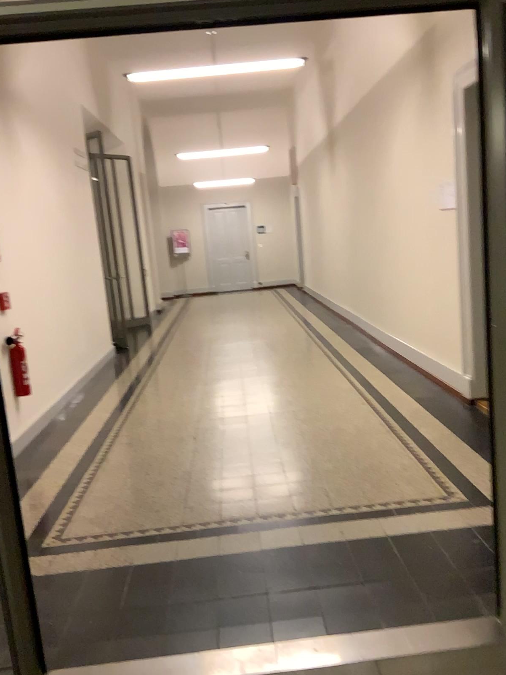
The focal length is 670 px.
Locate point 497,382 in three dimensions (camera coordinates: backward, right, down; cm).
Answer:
(-215, 79, 15)

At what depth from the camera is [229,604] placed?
2714mm

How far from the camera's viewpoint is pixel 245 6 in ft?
6.65

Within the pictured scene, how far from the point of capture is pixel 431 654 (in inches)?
89.7

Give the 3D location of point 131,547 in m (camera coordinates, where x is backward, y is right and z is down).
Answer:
(-3.26, -0.59, 1.02)

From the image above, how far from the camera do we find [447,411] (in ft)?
16.2

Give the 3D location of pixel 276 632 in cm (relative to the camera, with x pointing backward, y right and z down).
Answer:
(-248, 9, 109)

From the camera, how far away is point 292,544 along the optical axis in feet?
10.4

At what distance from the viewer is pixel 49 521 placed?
3.64m

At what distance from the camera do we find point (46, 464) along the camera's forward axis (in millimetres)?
4580

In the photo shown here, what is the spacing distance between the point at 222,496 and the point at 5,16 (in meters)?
2.67

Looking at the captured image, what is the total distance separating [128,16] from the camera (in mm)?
1999

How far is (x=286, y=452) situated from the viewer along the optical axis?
4471 mm

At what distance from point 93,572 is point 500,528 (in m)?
1.84

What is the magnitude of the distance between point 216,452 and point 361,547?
170 cm

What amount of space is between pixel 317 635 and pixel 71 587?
117 centimetres
